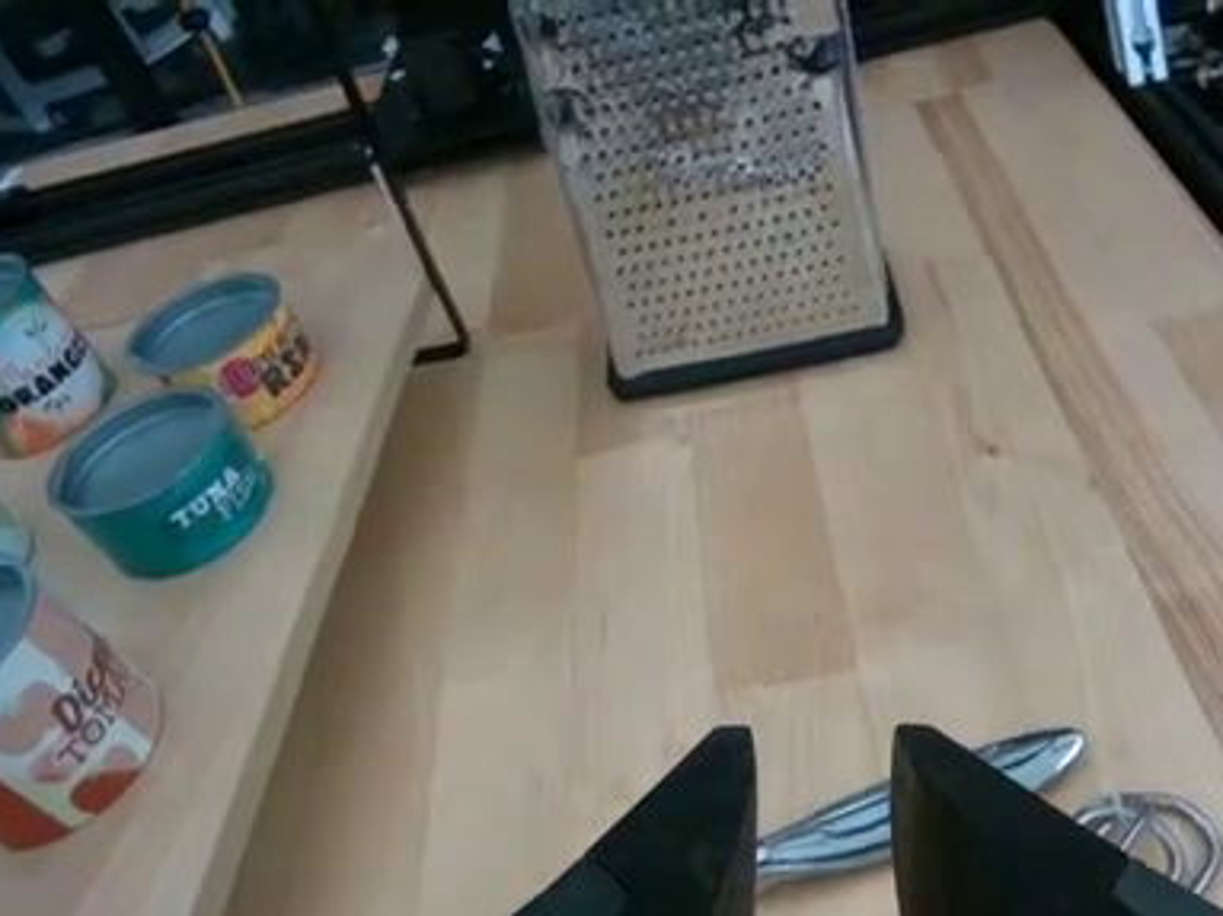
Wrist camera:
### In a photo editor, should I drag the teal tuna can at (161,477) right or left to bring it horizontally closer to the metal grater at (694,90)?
right

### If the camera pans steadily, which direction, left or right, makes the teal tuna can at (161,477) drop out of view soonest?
right

